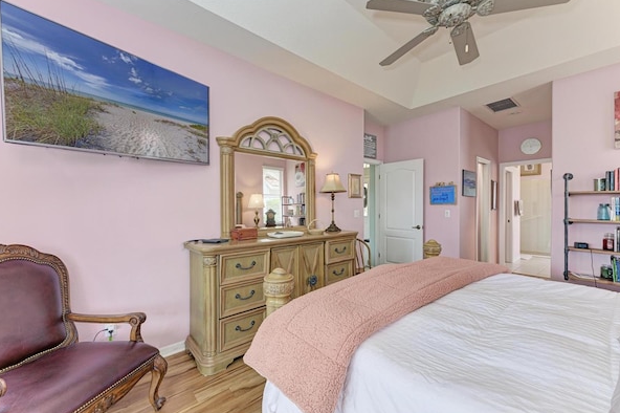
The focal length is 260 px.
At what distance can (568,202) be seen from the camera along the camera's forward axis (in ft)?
9.38

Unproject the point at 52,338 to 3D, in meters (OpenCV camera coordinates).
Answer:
(-1.39, 0.71, 1.45)

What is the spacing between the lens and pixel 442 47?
121 inches

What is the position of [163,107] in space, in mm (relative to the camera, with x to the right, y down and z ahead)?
(-1136, -773, 2061)

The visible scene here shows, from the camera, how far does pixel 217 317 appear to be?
1.99 metres

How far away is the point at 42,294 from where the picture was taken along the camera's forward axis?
1460mm

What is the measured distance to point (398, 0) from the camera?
1.62m

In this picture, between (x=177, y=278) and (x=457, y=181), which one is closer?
(x=177, y=278)

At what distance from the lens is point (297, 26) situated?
231 cm

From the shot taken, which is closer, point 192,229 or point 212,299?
point 212,299

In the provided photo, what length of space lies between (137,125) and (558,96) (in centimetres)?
418

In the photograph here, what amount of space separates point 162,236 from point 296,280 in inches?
46.8

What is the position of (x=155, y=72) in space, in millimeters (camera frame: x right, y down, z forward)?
(-1181, -1024, 2023)

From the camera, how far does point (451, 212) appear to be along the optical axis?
12.4 feet

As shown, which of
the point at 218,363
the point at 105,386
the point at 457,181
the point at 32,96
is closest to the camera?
the point at 105,386

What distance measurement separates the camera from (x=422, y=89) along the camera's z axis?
11.9 ft

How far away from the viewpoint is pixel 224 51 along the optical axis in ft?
8.02

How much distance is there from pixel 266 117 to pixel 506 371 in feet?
8.40

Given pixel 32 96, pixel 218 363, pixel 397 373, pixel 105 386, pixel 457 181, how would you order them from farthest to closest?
pixel 457 181
pixel 218 363
pixel 32 96
pixel 105 386
pixel 397 373

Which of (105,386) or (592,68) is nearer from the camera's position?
(105,386)

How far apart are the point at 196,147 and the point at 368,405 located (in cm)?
213

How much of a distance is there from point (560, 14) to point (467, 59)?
129 cm

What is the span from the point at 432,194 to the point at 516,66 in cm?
181
